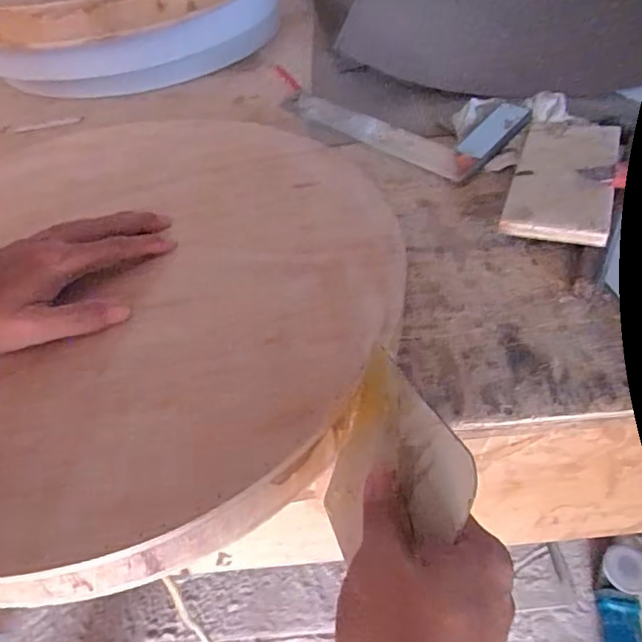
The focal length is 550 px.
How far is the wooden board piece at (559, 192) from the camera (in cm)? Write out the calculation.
Edges: (567, 124), (552, 241)
Physical size ≈ 11.1 cm
Apparent size = √((567 − 552)² + (241 − 124)²) = 118 px
Distance = focal length × physical size / apparent size = 550 × 11.1 / 118 = 51.7 cm
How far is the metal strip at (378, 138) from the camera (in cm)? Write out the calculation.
Edges: (297, 100), (457, 167)
Physical size ≈ 20.5 cm
Apparent size = √((457 − 297)² + (167 − 100)²) = 173 px
Distance = focal length × physical size / apparent size = 550 × 20.5 / 173 = 65.2 cm
